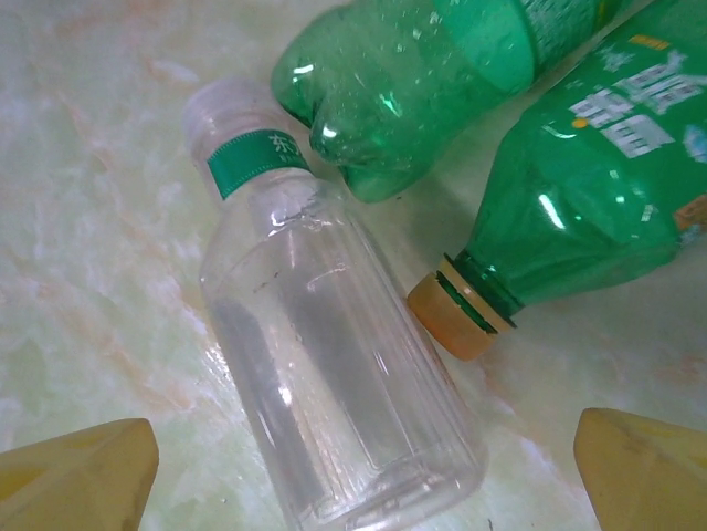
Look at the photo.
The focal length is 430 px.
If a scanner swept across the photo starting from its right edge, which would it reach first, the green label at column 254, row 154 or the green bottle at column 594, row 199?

the green bottle

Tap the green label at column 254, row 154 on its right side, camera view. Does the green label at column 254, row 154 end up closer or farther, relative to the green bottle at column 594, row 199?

farther

